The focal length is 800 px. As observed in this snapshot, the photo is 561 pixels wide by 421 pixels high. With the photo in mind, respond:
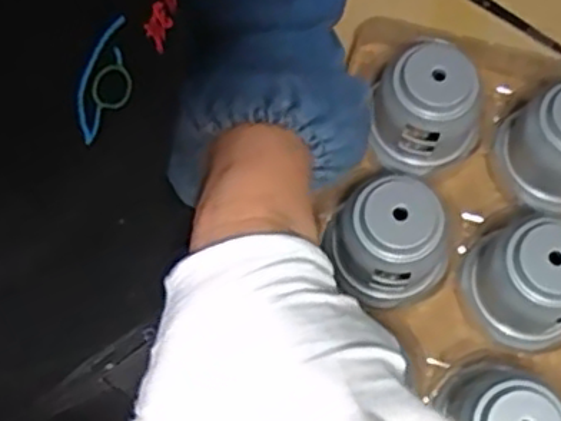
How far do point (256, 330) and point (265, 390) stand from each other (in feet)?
0.070

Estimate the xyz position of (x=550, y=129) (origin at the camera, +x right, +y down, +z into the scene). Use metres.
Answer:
(0.184, -0.055, 0.538)

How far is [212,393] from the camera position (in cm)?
28.0

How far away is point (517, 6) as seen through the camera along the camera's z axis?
0.654 metres

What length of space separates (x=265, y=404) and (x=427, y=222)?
271mm

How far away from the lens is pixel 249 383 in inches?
10.87

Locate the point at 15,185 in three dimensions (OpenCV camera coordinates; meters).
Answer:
(-0.084, -0.008, 0.257)

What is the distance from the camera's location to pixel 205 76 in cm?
32.4

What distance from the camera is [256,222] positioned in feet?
1.015

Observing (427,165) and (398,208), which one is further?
(427,165)

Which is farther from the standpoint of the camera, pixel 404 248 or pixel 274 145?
pixel 404 248

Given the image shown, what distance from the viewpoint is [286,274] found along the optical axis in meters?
0.296

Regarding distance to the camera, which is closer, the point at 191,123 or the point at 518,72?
the point at 191,123

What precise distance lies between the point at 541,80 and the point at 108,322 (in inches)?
15.73

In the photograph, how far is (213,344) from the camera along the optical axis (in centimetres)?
28.6

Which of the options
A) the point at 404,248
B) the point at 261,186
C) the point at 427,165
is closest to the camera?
the point at 261,186

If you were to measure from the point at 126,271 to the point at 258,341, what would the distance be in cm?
11.8

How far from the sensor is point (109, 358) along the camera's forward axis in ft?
1.420

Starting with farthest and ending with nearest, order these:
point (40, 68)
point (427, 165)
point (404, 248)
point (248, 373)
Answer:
point (427, 165), point (404, 248), point (248, 373), point (40, 68)

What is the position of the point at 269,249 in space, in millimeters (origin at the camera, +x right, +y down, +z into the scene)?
(-4, 15, 299)

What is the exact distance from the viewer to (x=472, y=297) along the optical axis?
22.21 inches

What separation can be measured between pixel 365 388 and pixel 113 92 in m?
0.129

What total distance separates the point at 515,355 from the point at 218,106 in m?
0.322
